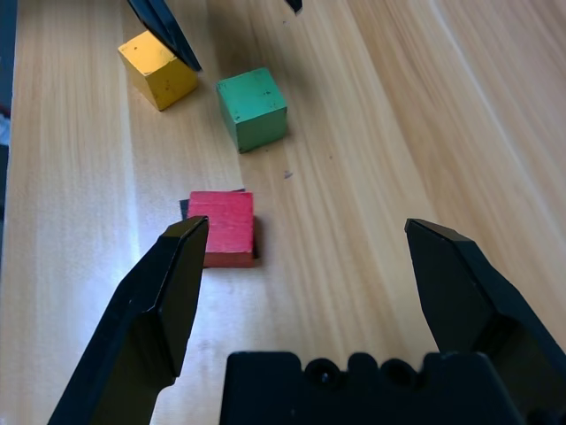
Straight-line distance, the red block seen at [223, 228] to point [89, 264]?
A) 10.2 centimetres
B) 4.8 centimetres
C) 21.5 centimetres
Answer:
A)
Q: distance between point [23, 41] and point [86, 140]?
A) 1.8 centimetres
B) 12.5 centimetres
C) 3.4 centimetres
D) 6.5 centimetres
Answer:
B)
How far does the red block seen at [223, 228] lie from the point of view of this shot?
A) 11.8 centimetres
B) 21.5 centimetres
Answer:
B)
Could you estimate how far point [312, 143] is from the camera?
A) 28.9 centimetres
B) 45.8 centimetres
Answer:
A)
